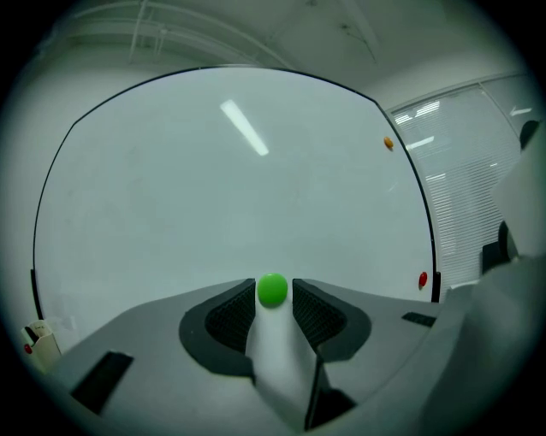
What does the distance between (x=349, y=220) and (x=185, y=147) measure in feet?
0.759

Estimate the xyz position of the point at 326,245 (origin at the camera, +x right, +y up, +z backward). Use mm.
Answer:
(61, -32, -139)

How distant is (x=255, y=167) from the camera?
145 mm

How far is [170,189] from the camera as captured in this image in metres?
0.122

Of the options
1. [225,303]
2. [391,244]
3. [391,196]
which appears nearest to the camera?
[225,303]

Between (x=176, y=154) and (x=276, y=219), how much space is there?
0.489 ft

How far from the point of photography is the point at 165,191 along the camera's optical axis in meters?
0.120

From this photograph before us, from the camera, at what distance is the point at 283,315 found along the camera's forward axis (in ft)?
0.379

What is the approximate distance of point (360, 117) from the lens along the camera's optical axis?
0.729ft

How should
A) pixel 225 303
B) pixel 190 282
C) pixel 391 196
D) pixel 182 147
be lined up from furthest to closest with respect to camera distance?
pixel 391 196
pixel 182 147
pixel 190 282
pixel 225 303

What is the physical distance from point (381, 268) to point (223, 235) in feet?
0.698

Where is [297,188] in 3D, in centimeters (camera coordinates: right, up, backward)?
(2.9, 3.5, -14.8)

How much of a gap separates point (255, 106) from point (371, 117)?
309mm

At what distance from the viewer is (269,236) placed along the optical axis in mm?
131

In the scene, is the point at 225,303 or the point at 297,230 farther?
the point at 297,230

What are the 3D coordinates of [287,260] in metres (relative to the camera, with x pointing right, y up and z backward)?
(0.015, -0.044, -0.129)

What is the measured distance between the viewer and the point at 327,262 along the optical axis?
13.5cm

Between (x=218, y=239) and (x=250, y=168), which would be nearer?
(x=218, y=239)

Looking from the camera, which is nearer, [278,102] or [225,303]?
[225,303]

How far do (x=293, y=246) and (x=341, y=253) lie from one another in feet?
0.199

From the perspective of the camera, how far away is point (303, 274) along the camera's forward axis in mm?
127

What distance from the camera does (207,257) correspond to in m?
0.115

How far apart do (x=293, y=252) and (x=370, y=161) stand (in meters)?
0.214
